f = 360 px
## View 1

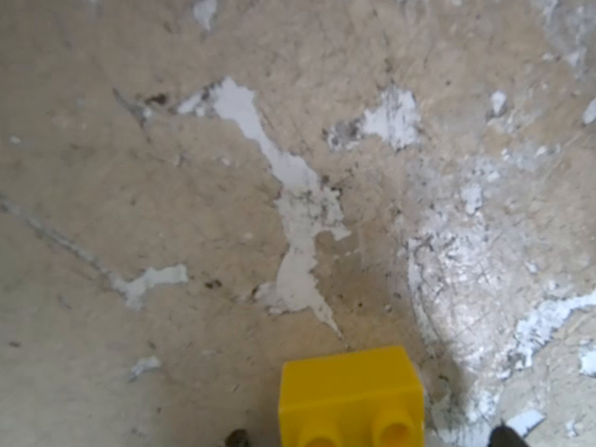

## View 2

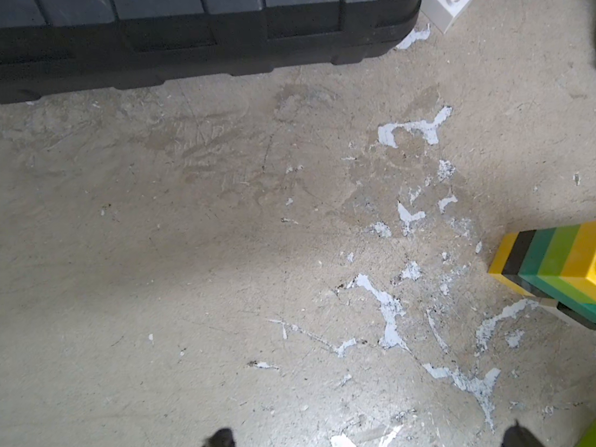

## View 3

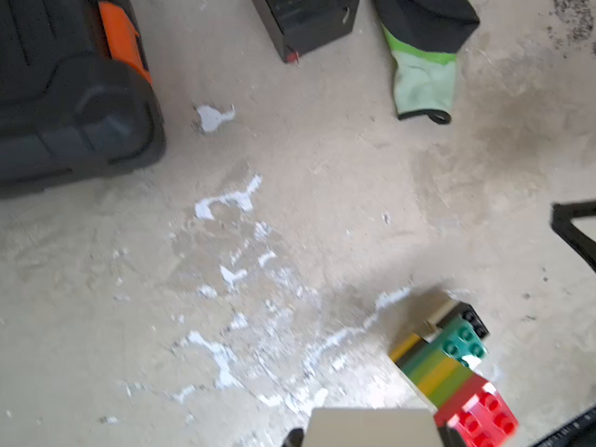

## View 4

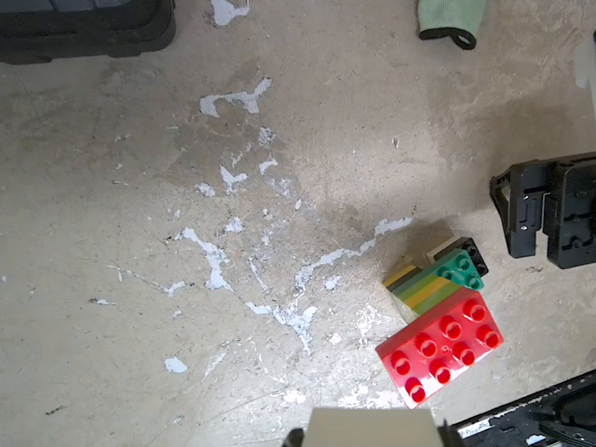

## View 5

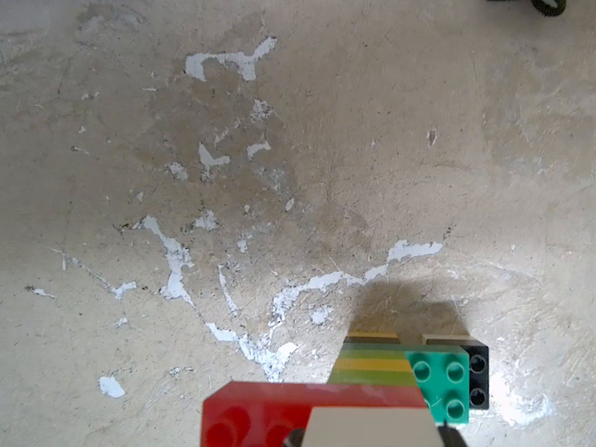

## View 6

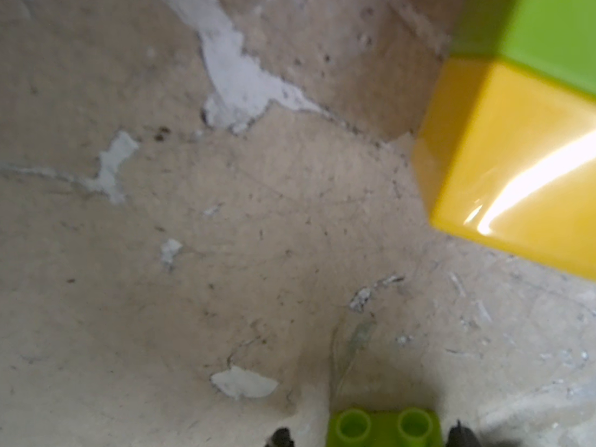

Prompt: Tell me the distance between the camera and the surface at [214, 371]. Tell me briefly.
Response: About 4.1 inches from the camera.

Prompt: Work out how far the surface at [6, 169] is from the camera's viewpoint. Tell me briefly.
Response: Close to 3.6 inches.

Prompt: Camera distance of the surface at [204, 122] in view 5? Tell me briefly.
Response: 10.1 inches from the camera.

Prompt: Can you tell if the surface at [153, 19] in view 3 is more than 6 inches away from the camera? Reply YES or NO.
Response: YES

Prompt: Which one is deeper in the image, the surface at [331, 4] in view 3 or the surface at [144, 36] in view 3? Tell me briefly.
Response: Looks like the surface at [144, 36] in view 3.

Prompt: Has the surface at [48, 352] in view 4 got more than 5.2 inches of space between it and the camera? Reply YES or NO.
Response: YES

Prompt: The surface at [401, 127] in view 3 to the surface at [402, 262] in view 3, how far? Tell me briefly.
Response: Approximately 4.7 inches.

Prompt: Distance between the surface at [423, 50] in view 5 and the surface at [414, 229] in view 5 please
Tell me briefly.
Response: Roughly 4.2 inches.

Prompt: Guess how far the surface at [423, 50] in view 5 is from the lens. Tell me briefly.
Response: Maybe 9.0 inches.

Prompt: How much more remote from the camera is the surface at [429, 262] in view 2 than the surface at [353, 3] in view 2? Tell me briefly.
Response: The surface at [429, 262] in view 2 sits 2.1 inches further back.

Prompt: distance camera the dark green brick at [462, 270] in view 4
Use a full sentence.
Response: The dark green brick at [462, 270] in view 4 sits about 9.9 inches away.

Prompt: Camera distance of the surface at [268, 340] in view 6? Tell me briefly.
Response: Approximately 3.8 inches.

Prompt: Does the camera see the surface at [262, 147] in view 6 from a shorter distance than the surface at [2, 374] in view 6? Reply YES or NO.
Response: YES

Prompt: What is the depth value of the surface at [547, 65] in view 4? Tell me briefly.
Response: 12.3 inches.

